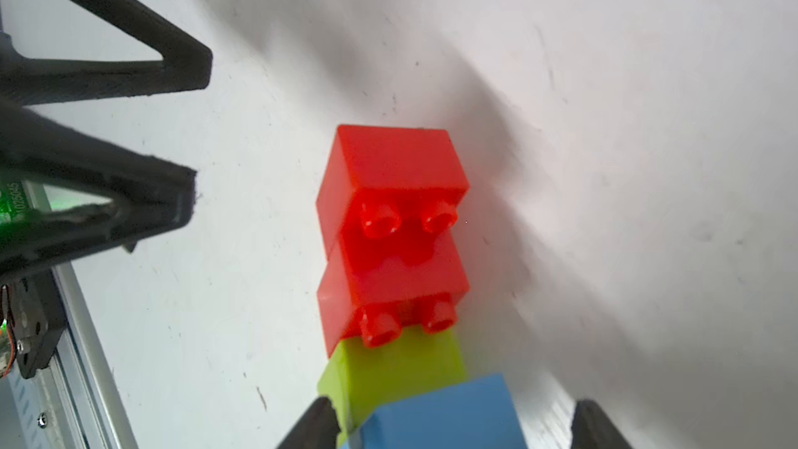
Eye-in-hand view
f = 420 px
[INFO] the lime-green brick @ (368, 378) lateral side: Left.
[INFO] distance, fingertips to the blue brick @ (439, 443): 0.6 in.
